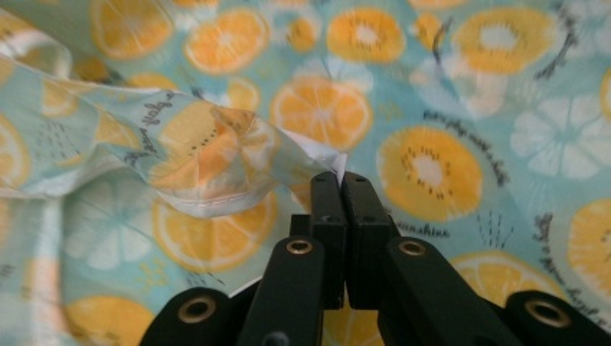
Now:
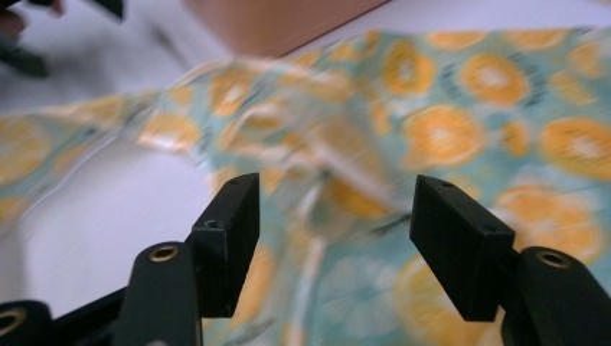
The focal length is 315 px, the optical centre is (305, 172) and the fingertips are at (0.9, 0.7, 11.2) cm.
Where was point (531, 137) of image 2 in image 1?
[319, 31]
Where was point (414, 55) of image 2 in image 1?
out of view
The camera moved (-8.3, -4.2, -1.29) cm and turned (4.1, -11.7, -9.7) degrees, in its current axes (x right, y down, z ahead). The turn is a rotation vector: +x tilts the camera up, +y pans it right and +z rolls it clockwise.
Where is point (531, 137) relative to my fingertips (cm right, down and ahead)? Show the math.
Match in image 1: (319, 31)
Lens distortion: small
Without the rotation = (319, 31) rotated by (-4.1, 11.7, 9.7) degrees = (406, 62)
Shift in x = 406 - 531 = -125 px
Pixels from centre = 406 - 305 = 101 px
Depth = (focal length · move right - pixels from centre · move ahead) / shift = (315 · (-8.3) - 101 · (-1.29)) / (-125) = (-2614.5 - (-130.29)) / (-125) = -2484.21 / (-125) = 19.9 cm
Right of the camera ≈ 14.5 cm
Down from the camera ≈ -2.2 cm
From the fingertips = (right, down, depth) - fingertips = (14.5, -2.2, 19.9) - (0.9, 0.7, 11.2) = (13.6, -2.9, 8.7) cm
If I closed now, would that point be between the fingertips? no
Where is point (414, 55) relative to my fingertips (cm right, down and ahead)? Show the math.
Match in image 1: out of view, so can't triangulate
Estimated depth ≈ 24.4 cm
Right of the camera = (x - centre x) · depth / focal length = (414 - 305) · 24.4 / 315 = 8.4 cm
Down from the camera = (y - centre y) · depth / focal length = (55 - 172) · 24.4 / 315 = -9.1 cm
From the fingertips = (right, down, depth) - fingertips = (8.4, -9.1, 24.4) - (0.9, 0.7, 11.2) = (7.5, -9.8, 13.2) cm
If I closed now, would that point be between the fingertips? no
